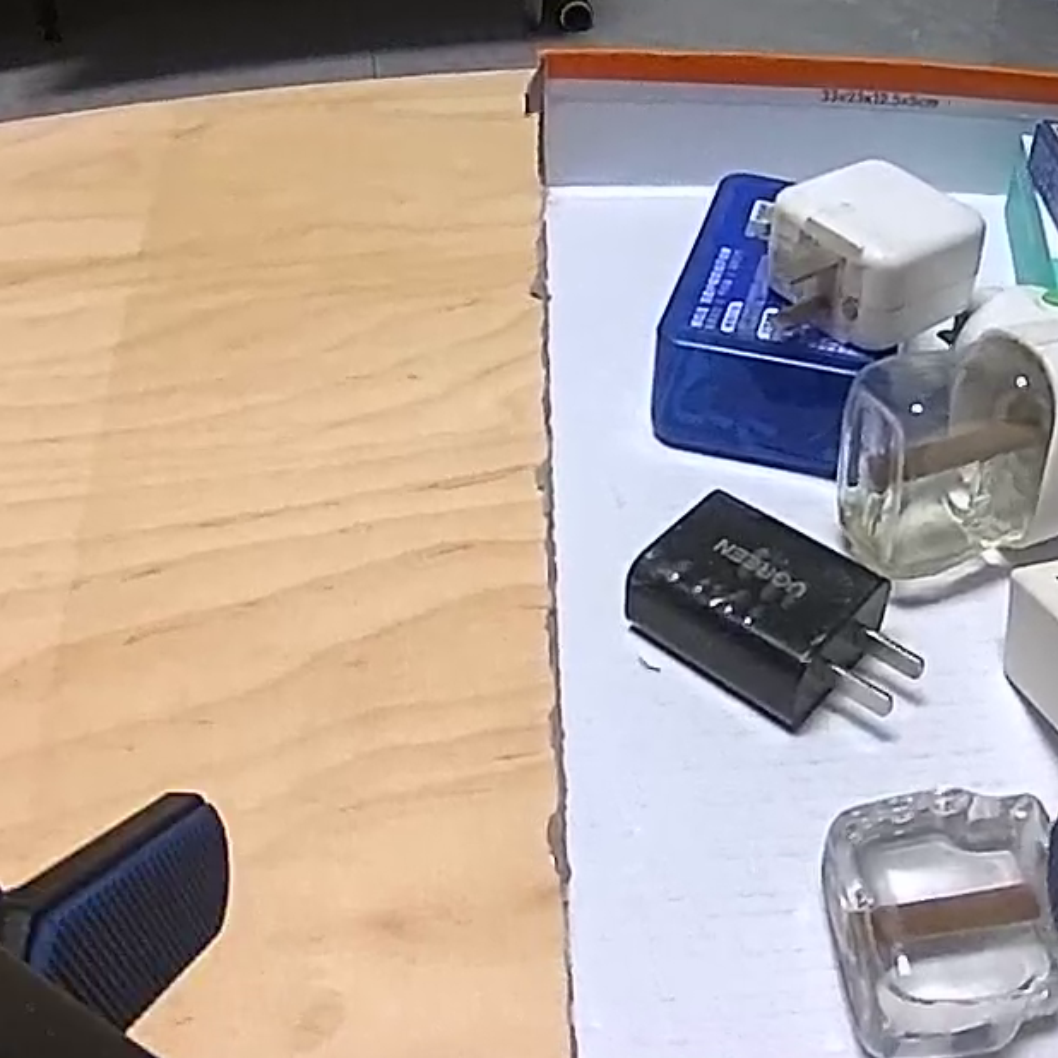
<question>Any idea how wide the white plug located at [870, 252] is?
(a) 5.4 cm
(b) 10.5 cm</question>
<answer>a</answer>
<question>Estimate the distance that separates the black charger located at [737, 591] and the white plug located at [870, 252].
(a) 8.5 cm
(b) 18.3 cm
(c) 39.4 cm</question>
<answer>a</answer>
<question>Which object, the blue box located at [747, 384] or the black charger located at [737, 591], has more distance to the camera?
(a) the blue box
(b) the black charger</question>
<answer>a</answer>
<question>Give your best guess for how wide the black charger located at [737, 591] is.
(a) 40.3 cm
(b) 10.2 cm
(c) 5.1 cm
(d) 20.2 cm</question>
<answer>c</answer>
